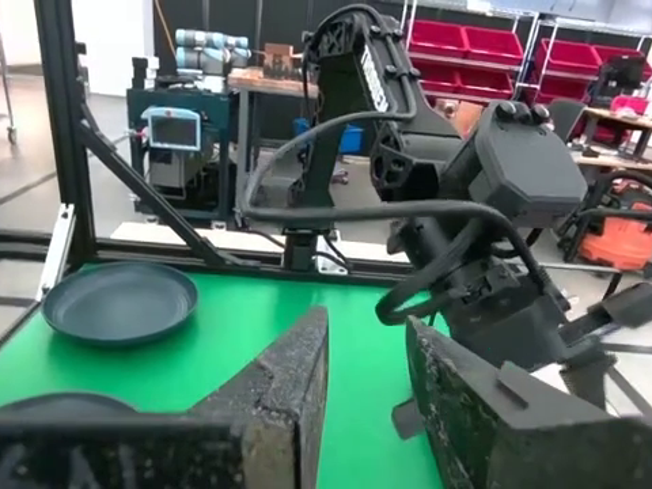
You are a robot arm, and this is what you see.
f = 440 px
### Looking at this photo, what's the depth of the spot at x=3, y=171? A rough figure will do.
Close to 321 centimetres.

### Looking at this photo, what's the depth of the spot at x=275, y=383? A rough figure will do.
Close to 7 centimetres.

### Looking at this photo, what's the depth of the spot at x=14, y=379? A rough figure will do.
Close to 46 centimetres.

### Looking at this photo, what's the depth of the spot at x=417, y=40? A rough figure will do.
Close to 399 centimetres.

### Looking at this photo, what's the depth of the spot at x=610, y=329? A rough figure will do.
Close to 27 centimetres.

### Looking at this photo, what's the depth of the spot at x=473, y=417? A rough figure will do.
Close to 7 centimetres.

